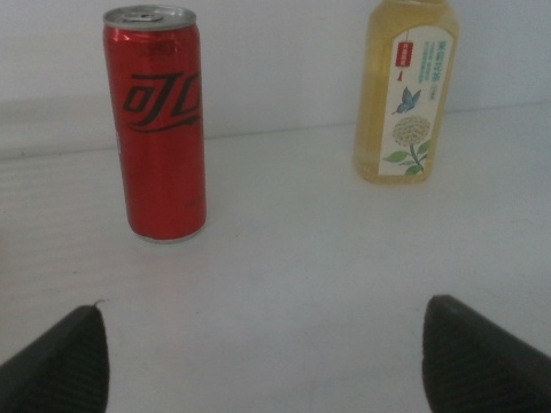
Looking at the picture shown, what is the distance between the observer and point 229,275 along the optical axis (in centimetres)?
32.6

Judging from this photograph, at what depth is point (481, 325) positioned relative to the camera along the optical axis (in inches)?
4.00

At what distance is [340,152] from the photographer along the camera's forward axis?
496 millimetres

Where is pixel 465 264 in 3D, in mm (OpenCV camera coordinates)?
(123, 38, 348)

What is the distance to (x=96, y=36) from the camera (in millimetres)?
443

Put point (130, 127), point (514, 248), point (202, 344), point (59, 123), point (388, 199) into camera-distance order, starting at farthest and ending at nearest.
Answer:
point (59, 123) > point (388, 199) > point (514, 248) > point (130, 127) > point (202, 344)

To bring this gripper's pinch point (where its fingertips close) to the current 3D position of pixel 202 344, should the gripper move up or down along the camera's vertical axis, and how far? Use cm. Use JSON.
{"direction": "down", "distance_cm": 4.3}

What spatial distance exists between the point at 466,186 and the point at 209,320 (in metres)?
0.265

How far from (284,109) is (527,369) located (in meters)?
0.468

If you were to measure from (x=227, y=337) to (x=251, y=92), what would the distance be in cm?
29.8

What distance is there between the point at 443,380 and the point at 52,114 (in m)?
0.445

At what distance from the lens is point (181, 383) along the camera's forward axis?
252mm

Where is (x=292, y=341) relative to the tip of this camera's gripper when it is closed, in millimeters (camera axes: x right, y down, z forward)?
(12, 41, 161)

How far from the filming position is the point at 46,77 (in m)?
0.447

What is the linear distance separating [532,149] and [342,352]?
346mm

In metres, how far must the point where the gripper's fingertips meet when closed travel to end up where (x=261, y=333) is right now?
0.169

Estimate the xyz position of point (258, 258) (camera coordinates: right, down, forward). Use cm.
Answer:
(-1.1, 3.5, 34.3)

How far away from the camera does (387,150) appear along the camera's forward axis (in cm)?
41.6

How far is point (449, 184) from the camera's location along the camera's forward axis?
0.449 metres

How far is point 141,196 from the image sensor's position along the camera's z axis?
33.7cm

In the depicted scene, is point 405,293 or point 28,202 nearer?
point 405,293

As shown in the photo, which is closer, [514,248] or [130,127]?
[130,127]

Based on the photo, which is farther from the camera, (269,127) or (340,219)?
(269,127)

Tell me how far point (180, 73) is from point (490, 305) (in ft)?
0.737

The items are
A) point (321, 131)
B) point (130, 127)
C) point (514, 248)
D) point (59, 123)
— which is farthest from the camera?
point (321, 131)

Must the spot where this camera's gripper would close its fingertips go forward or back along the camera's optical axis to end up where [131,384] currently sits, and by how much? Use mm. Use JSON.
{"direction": "forward", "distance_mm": 131}

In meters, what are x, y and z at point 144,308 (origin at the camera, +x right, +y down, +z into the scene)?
(-0.076, 0.059, 0.297)
